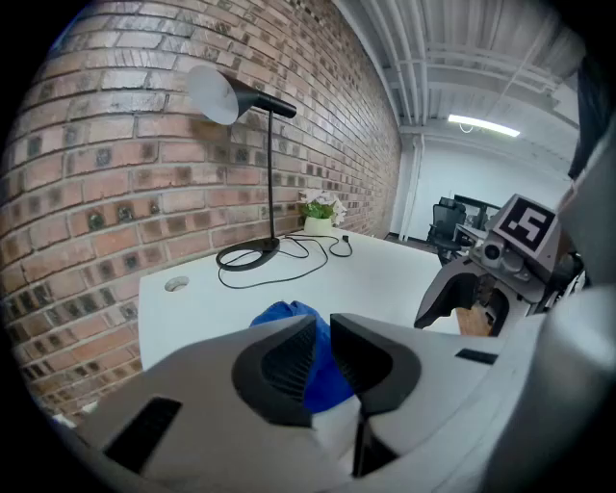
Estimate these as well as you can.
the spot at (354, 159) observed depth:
97 cm
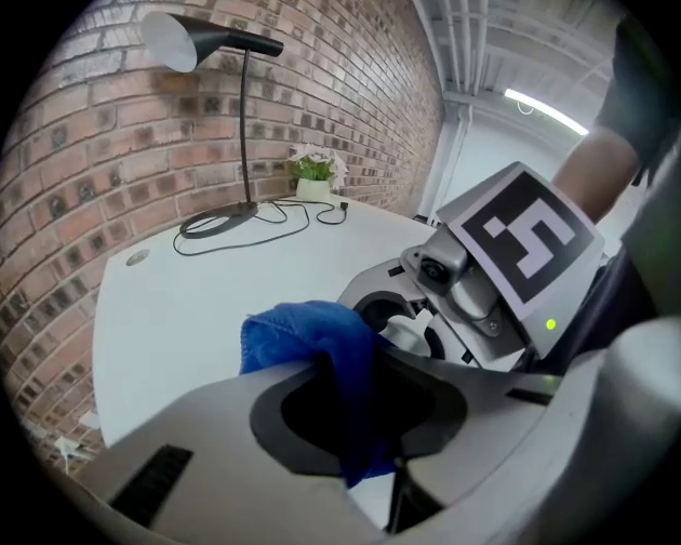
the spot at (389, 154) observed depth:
106 cm
